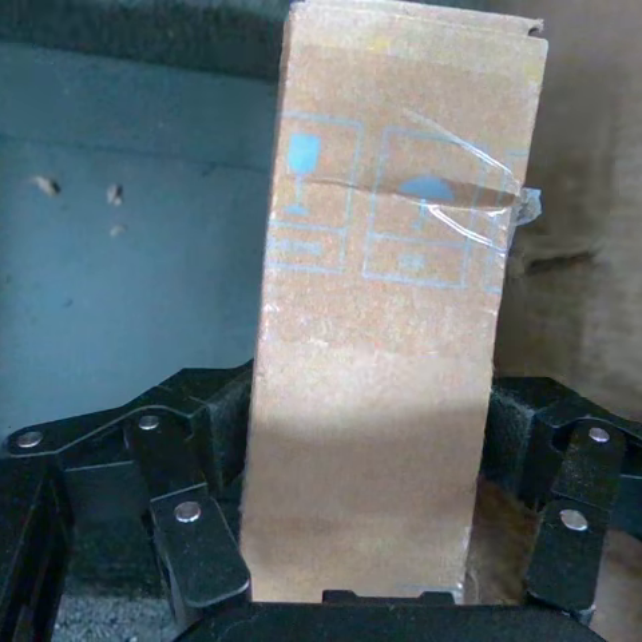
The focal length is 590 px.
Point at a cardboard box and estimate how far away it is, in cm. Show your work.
Location: (383, 336)
Edge pixels: (263, 294), (496, 316)
Size in the image = √((496 - 263)² + (316 - 294)²) = 234 px
Physical size ≈ 5.0 cm
Distance from the camera = focal length · physical size / size in the image = 590 · 5.0 / 234 = 12.6 cm
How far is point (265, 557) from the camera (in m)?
0.129
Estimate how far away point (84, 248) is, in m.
0.313
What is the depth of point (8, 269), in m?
0.312
